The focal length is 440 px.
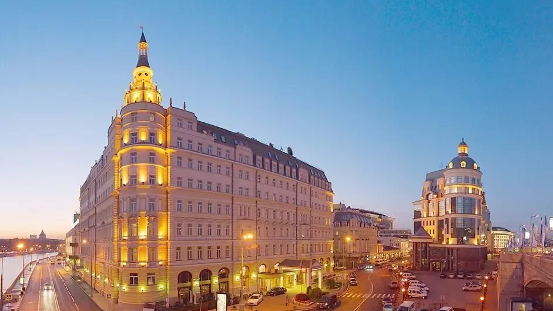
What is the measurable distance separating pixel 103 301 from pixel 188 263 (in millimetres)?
13946

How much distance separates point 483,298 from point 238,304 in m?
33.6

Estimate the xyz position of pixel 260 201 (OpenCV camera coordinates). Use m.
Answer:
(-2.75, 8.07, 75.76)

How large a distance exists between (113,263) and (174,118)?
21919mm

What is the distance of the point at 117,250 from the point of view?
59738 millimetres

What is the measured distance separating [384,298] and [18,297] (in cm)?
5885

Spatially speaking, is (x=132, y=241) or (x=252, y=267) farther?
(x=252, y=267)

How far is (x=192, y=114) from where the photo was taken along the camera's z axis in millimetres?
63591

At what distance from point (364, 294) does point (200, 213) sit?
30702 millimetres

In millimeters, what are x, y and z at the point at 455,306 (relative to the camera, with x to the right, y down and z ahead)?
(24328, 20529, 58654)

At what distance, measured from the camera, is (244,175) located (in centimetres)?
7250

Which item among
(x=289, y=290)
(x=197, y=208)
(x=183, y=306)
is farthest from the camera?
(x=289, y=290)

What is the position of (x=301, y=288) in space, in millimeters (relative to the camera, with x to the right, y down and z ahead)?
(4474, 23678, 77295)

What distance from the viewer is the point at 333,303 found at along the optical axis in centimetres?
5943

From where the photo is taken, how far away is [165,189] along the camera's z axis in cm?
5902

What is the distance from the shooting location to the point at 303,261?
3038 inches

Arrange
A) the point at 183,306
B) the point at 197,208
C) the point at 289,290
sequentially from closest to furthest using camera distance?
the point at 183,306 < the point at 197,208 < the point at 289,290

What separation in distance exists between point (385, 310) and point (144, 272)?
101 ft

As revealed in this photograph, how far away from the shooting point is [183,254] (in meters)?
60.2

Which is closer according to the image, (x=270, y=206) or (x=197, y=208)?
(x=197, y=208)

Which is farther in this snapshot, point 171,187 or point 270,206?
point 270,206

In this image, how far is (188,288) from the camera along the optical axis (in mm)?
60814

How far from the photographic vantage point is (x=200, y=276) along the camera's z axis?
63.1 m
